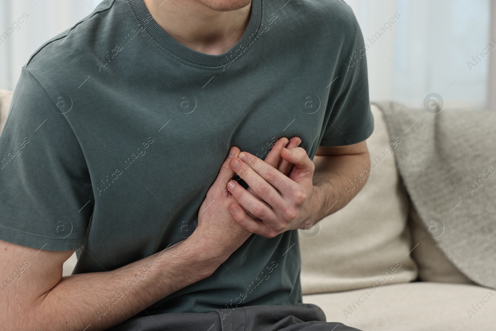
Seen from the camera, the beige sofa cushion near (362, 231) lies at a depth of 167 cm.
